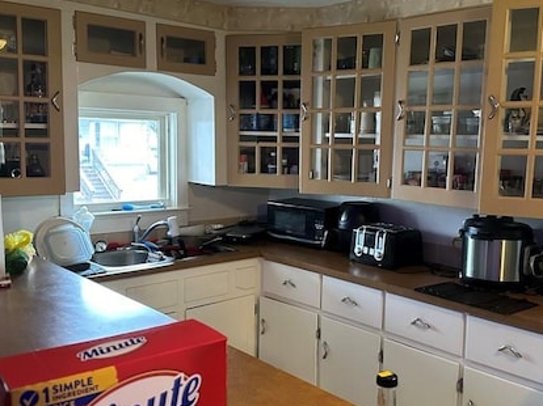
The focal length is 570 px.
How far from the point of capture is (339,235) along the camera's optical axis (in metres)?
3.19

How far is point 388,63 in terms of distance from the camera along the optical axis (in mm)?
2836

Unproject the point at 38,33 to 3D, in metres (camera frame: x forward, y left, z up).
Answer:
(2.69, 1.08, 0.79)

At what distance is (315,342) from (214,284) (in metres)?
0.61

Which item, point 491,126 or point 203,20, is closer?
point 491,126

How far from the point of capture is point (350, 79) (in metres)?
3.05

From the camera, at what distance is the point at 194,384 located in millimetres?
580

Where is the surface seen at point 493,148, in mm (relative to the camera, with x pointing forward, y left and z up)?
(2359, -925, 225)

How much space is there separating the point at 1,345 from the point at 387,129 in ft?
6.73

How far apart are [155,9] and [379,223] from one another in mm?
1677

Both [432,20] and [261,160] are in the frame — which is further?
[261,160]

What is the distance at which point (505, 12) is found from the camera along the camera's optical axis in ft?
7.51

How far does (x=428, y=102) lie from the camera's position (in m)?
2.70

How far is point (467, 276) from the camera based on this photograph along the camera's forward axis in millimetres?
2467

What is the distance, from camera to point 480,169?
2441 millimetres

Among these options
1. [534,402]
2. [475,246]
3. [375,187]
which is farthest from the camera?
[375,187]

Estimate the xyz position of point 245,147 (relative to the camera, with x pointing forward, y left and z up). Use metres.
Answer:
(3.40, 0.15, 0.33)

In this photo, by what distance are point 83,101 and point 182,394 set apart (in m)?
2.89

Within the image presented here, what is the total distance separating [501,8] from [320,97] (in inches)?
42.2

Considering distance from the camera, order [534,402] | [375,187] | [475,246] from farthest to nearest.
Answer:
[375,187], [475,246], [534,402]

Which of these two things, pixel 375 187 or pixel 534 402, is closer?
pixel 534 402

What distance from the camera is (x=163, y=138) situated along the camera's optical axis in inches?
141

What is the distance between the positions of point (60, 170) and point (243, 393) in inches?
75.2
